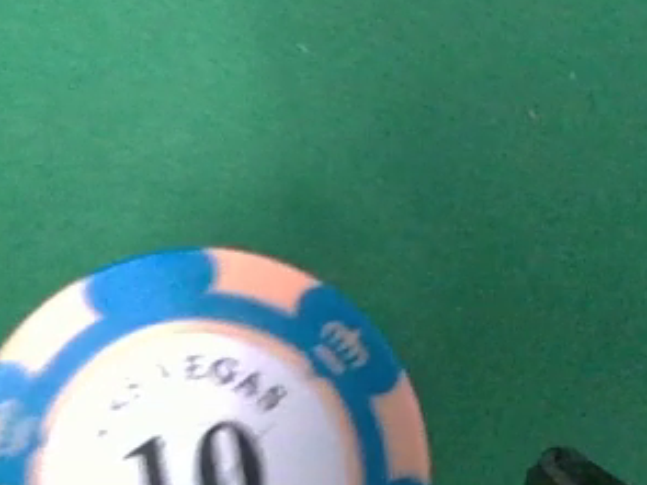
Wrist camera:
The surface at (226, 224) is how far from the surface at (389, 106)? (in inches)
1.0 in
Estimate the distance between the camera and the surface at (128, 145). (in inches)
4.0 in
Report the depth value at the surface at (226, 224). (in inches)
4.1 in
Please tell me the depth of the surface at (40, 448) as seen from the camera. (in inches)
3.0 in
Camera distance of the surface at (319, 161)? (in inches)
4.2 in
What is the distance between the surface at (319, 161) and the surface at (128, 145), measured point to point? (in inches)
0.9 in
